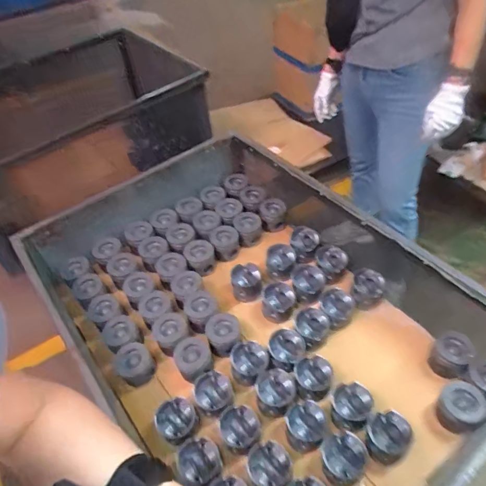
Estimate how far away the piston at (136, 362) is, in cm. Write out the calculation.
Opposite edges: (120, 348), (150, 379)
True span ≈ 11.1 cm
Span in pixels = √((150 − 120)² + (379 − 348)²) = 43 px
Focal length ≈ 420 px
Distance = focal length × true span / span in pixels = 420 × 11.1 / 43 = 108.4 cm
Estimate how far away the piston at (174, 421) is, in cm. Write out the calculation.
Opposite edges: (158, 432), (195, 406)
True span ≈ 10.3 cm
Span in pixels = √((195 − 158)² + (432 − 406)²) = 45 px
Distance = focal length × true span / span in pixels = 420 × 10.3 / 45 = 96.1 cm
